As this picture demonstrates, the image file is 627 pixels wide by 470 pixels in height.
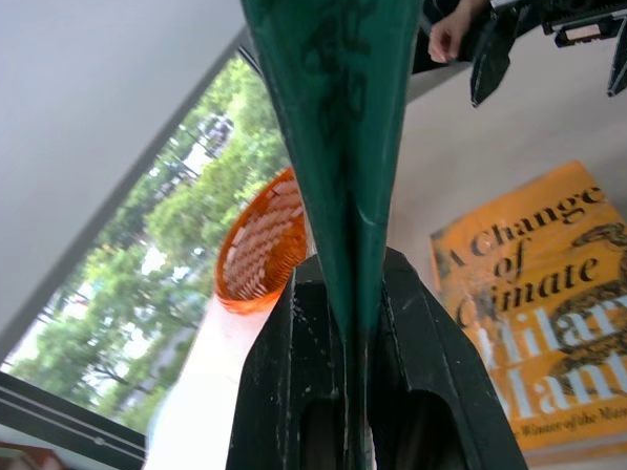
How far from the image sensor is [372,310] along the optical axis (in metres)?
0.064

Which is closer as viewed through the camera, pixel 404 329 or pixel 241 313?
pixel 404 329

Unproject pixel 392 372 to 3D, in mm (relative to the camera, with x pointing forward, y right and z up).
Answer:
(60, 11, -20)

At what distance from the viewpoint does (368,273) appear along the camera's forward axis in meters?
0.062

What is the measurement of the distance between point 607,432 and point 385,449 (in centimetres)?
22.5

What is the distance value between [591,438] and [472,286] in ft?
0.449

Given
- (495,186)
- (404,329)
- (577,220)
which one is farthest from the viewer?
(495,186)

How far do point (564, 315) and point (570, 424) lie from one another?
0.071m

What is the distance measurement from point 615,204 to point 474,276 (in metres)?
0.122

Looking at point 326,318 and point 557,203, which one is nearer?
point 326,318

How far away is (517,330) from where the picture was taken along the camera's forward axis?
29.1 cm

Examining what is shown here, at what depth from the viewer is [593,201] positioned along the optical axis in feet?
1.019

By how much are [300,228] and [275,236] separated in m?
0.048

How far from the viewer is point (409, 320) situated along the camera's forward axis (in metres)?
0.065

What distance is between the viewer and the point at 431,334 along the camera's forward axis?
2.49 inches

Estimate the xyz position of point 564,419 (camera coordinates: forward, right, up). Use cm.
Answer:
(23.7, 14.5, -10.6)

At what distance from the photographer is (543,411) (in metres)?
0.247

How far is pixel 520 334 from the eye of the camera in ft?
0.942

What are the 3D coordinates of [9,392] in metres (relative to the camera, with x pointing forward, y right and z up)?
(0.848, -0.640, -0.334)

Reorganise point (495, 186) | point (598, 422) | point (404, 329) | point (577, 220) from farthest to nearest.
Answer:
point (495, 186), point (577, 220), point (598, 422), point (404, 329)

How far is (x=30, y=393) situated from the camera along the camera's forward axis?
0.859m

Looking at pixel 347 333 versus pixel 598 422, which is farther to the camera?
pixel 598 422

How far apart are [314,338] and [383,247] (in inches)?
0.67
